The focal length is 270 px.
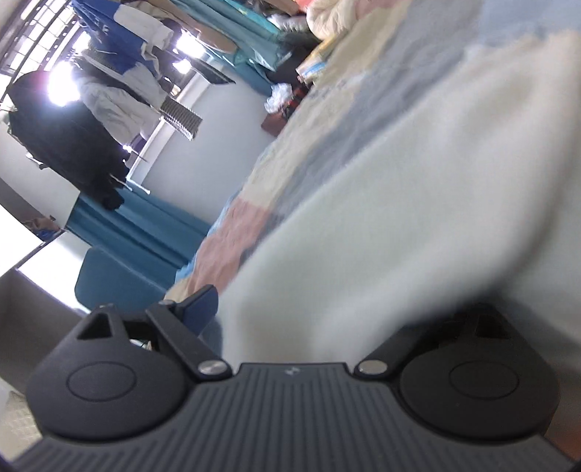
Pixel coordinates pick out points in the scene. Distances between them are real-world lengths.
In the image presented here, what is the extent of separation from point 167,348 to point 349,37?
2.137 feet

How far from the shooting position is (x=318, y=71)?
1.13 metres

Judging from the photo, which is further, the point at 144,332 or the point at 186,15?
the point at 186,15

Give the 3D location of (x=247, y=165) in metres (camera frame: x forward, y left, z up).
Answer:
(2.097, 0.339, 0.561)

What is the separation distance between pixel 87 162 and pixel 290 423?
1270 millimetres

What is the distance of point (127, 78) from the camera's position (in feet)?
3.55

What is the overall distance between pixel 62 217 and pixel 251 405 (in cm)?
230.4

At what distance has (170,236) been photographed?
1.90m

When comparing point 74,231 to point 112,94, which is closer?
point 112,94

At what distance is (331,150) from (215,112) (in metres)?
1.96

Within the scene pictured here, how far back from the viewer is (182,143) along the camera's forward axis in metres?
1.87

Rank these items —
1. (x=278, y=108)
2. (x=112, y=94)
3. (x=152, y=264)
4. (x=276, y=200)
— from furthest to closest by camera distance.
(x=152, y=264), (x=278, y=108), (x=112, y=94), (x=276, y=200)

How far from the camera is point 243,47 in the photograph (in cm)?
100.9

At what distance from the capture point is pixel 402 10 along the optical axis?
298 millimetres

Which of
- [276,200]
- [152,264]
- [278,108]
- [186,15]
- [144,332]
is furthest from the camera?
[152,264]

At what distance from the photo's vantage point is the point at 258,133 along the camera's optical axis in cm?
205.7

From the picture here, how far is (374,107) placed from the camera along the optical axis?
0.753 ft

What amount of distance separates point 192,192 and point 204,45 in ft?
3.91

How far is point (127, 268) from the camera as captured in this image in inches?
45.24

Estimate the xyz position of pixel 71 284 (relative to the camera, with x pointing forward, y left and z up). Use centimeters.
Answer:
(116.1, 124.3, -29.3)

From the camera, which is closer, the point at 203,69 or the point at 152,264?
the point at 203,69

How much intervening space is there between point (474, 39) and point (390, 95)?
0.329 feet

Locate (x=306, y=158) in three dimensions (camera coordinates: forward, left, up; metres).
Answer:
(0.301, -0.018, 0.088)
